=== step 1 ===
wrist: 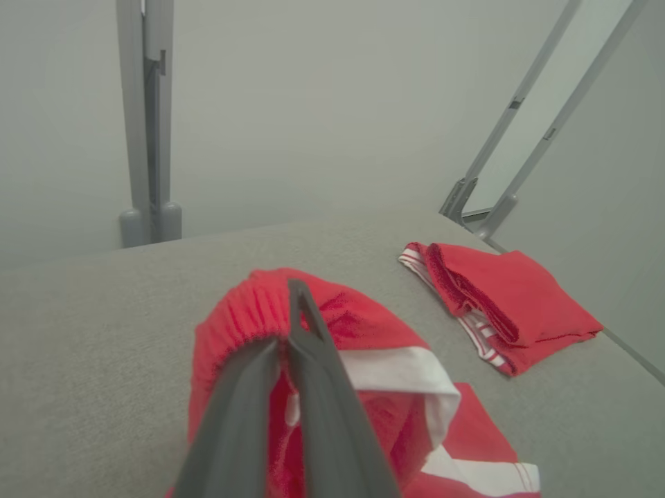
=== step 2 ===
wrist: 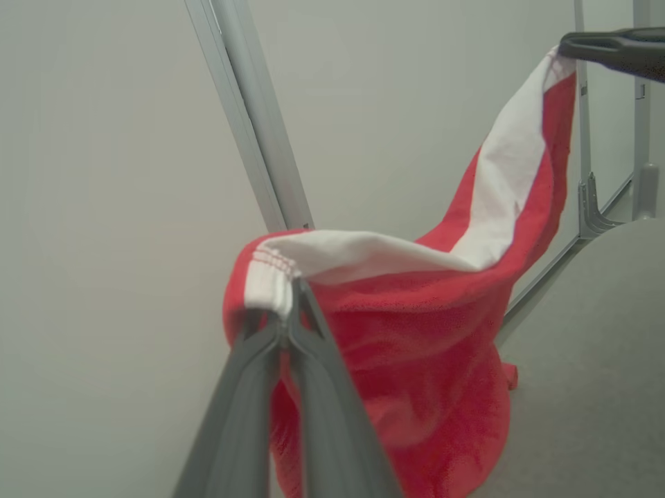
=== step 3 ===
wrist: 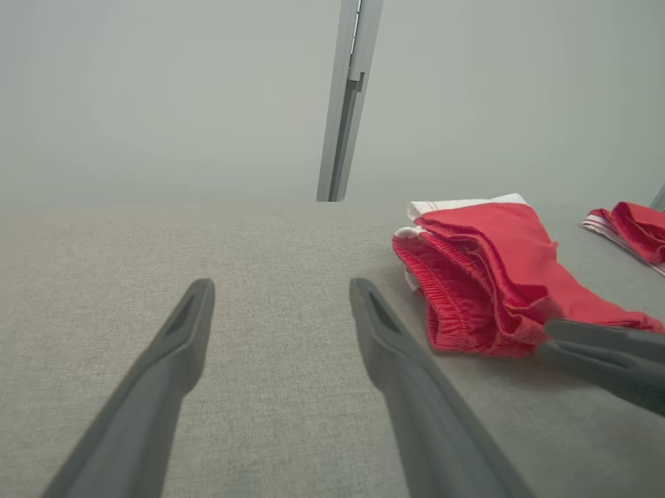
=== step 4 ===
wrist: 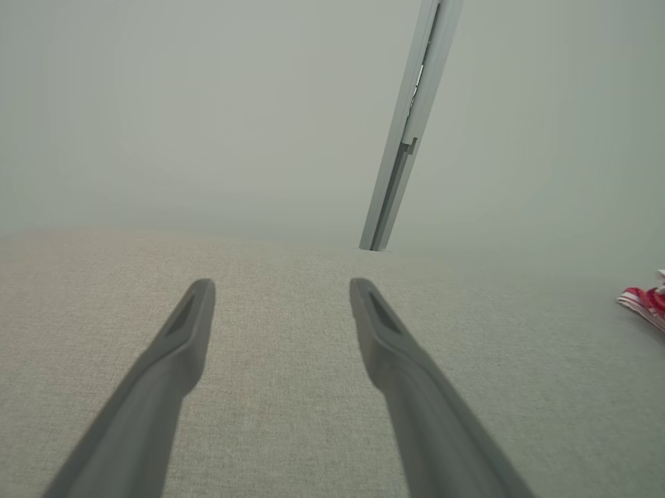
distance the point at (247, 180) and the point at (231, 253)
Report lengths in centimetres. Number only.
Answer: 34.8
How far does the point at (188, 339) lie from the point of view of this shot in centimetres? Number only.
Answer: 7.4
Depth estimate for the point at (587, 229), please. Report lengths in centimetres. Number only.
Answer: 92.2
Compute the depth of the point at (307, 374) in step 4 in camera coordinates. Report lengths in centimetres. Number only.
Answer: 25.4
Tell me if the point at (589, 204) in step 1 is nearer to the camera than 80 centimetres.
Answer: No.
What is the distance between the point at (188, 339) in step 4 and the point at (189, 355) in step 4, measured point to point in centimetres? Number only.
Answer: 0.4
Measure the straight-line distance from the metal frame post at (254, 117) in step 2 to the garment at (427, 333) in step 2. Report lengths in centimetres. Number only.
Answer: 35.9
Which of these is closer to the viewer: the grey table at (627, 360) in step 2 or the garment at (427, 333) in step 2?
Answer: garment
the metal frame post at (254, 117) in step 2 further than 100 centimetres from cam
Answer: No.
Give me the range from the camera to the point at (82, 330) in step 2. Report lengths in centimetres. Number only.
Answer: 29.6
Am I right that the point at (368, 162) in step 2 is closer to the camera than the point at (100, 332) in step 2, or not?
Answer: No.
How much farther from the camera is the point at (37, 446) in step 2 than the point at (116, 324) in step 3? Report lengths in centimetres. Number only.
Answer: 6.2
